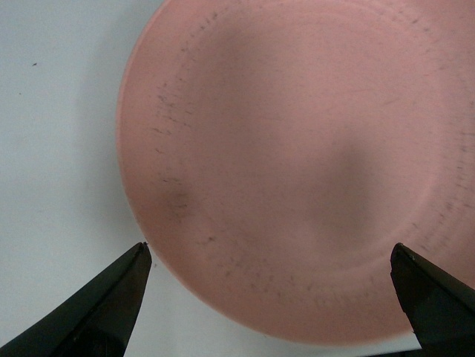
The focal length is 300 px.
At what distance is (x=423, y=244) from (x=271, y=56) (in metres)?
0.143

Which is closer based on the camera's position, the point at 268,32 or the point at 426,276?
the point at 426,276

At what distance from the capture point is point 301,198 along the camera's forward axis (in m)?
0.173

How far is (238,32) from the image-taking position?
17.8 centimetres

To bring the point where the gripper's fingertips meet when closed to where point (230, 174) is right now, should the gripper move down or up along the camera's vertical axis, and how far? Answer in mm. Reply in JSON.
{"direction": "up", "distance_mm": 26}

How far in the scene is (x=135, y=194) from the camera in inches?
5.76

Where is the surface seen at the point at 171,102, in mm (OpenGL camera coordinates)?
(-37, 46, -169)

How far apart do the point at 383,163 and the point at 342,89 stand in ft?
0.169

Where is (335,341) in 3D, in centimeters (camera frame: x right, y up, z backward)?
(4.8, -7.7, -14.3)

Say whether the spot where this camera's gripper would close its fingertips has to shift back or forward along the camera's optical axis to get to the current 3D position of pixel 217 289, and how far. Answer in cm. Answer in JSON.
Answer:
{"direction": "forward", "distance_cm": 4.9}

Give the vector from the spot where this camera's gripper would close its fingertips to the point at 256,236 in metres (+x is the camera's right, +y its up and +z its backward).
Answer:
(0.002, -0.009, -0.065)

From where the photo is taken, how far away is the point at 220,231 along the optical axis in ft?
0.543

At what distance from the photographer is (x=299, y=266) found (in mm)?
165

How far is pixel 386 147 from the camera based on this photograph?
17.5 cm

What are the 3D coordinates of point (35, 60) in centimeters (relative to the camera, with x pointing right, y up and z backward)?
(-13.2, 8.0, -19.1)

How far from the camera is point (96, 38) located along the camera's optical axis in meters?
0.193

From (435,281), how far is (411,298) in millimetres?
12

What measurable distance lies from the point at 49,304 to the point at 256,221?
0.428ft

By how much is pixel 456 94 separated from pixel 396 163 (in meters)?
0.054

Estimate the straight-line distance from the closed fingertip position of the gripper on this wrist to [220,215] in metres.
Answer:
0.068

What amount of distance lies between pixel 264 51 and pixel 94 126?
116mm

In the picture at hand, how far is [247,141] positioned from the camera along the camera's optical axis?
178 mm

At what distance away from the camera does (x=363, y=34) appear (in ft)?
0.596

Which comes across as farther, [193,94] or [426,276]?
[193,94]

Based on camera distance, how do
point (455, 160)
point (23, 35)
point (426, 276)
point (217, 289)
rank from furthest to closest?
point (23, 35) → point (455, 160) → point (217, 289) → point (426, 276)

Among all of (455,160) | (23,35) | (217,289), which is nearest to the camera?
(217,289)
